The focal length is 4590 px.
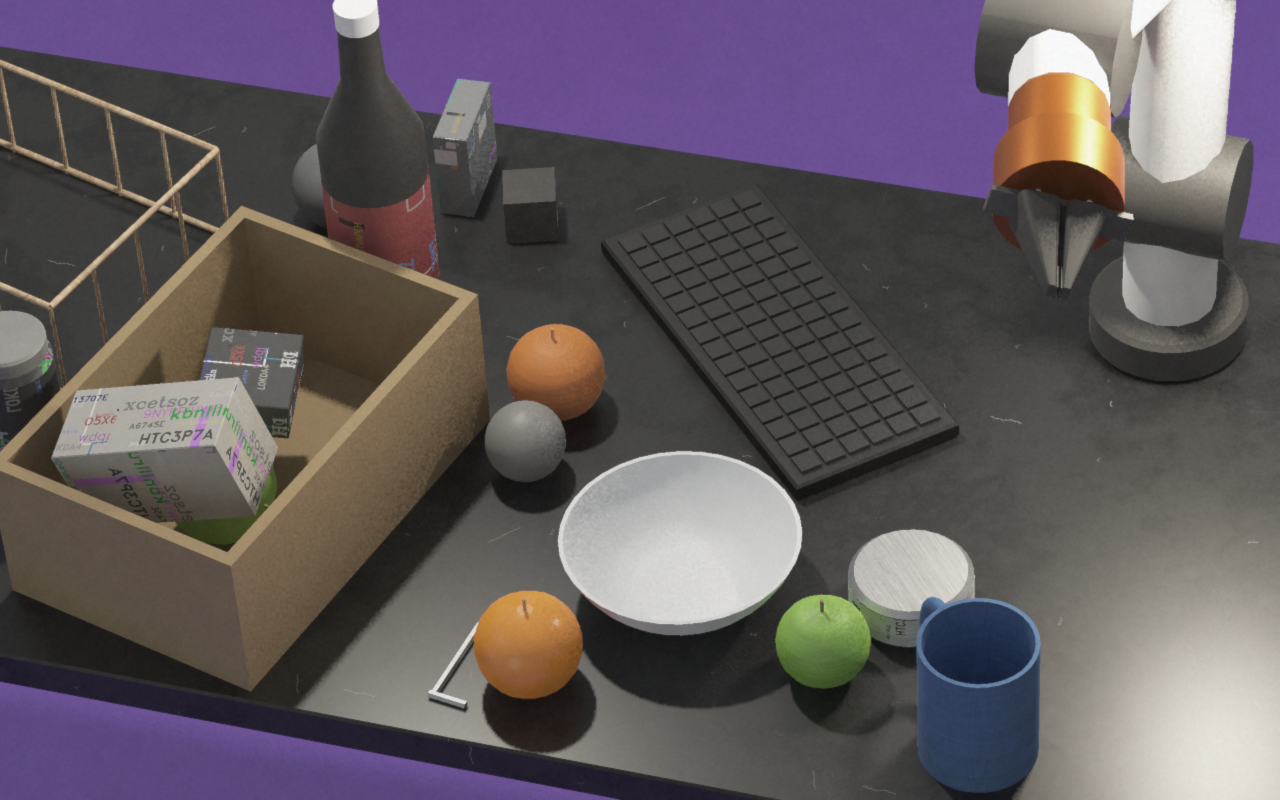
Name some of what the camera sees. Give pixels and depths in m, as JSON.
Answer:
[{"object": "can", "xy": [906, 581], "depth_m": 3.078}, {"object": "ball", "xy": [525, 441], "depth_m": 3.176}]

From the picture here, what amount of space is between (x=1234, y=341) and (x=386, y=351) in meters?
0.60

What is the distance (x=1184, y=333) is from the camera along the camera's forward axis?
3.24m

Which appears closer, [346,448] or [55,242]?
[346,448]

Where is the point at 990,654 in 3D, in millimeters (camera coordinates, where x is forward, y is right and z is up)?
(3003, 229, -167)

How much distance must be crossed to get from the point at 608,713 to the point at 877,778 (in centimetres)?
18.8

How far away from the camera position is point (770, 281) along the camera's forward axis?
3333mm

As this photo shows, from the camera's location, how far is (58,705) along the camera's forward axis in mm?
4298

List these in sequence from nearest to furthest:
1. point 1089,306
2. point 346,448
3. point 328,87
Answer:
point 346,448, point 1089,306, point 328,87

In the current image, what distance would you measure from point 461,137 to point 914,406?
40.7 centimetres

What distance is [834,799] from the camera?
9.797 ft

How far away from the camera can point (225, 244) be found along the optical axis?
3.24 m

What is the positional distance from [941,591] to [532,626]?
0.28m

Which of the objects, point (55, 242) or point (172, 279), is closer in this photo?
point (172, 279)

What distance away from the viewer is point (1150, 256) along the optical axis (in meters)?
3.21

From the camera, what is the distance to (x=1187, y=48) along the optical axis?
3093 millimetres

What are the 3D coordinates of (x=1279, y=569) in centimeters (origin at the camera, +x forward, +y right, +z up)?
(311.7, 43.5, -11.5)

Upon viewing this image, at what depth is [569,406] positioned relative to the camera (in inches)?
126.97
